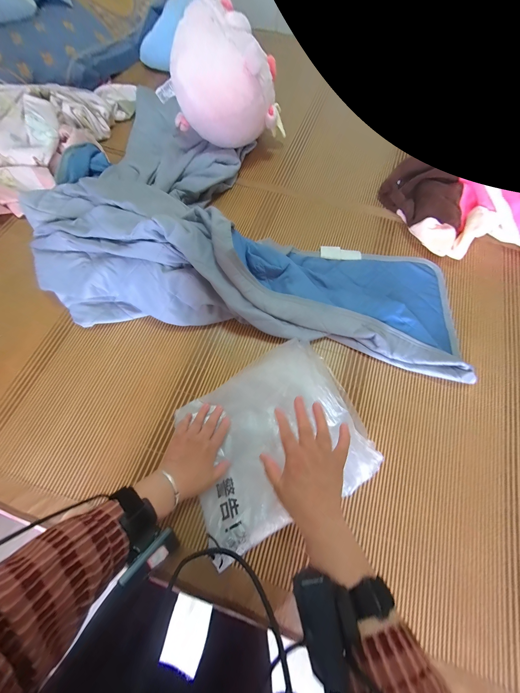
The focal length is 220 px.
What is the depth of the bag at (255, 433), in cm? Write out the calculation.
Edge pixels: (199, 503), (356, 411)
Physical size ≈ 31.8 cm
Size in the image = √((356 − 199)² + (503 − 411)²) = 182 px
Depth = focal length × physical size ÷ size in the image = 220 × 31.8 ÷ 182 = 38.4 cm
